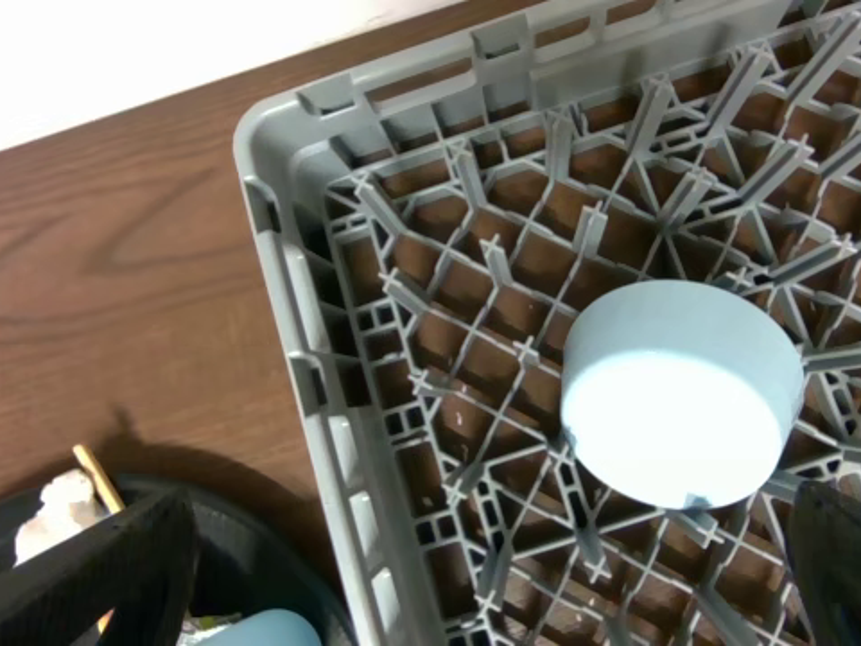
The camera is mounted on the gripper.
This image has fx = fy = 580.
**Question:** How wide is the white bowl located at (682, 384) where the fingers would close on it, in inches? Roughly is fine. Number only.
**Answer:** 4

**Question:** In this picture, how far from the camera is the white bowl located at (682, 384), in inches? Roughly is fine. Number only.
**Answer:** 10

